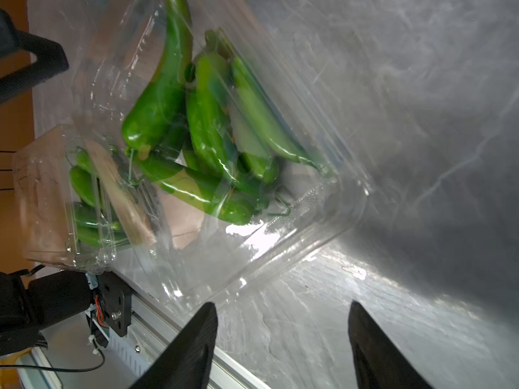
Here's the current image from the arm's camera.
Is the container at (330, 188) less than 1.5 inches from the gripper's fingertips?
no
How should I move, left or right, to get my gripper in line with the pepper at (204, 191)?
left
wrist cam says up or down from the gripper's centerline for the pepper at (204, 191)?
up
